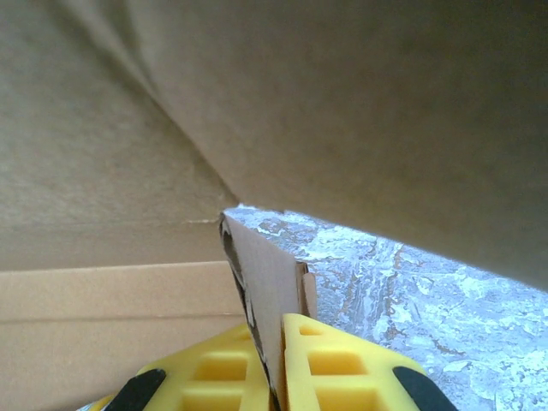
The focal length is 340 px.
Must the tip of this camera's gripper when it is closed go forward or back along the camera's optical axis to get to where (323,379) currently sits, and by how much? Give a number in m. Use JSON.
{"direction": "back", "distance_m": 0.033}

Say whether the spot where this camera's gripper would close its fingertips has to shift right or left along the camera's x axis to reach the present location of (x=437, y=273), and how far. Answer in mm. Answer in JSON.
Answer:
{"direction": "right", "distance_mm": 112}

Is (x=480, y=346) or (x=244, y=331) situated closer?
(x=244, y=331)

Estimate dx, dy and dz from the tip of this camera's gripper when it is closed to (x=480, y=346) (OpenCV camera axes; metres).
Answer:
(0.120, 0.047, 0.102)

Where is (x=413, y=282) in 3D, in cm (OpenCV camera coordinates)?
(9.5, 5.3, 22.9)

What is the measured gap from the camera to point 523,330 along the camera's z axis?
0.197m

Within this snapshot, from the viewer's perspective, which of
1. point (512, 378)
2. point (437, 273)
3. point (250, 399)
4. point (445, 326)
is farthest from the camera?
point (437, 273)

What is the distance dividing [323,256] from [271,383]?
19.8 centimetres

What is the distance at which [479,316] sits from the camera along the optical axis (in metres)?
0.207

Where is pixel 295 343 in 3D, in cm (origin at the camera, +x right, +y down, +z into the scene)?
(0.5, 3.0, 7.4)

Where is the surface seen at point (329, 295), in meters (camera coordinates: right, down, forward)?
(0.038, 0.063, 0.233)

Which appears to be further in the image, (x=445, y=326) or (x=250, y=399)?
(x=445, y=326)

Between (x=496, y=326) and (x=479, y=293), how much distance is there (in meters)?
0.023

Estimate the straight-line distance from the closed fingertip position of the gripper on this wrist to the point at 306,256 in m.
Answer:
0.166

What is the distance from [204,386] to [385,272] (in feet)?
0.661

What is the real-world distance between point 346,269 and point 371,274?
0.018 m

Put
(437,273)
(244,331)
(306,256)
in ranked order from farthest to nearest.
(306,256), (437,273), (244,331)

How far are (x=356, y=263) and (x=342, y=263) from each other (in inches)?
0.42

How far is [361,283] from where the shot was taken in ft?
0.771

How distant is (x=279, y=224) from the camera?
0.933 ft

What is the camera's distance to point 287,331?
8.0cm

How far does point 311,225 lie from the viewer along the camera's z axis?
0.911ft

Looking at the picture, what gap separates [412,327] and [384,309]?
0.065 ft

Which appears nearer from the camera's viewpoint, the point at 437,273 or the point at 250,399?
the point at 250,399

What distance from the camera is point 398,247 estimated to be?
0.251 metres

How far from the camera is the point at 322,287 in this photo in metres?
0.238

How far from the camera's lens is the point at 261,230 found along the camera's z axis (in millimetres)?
283
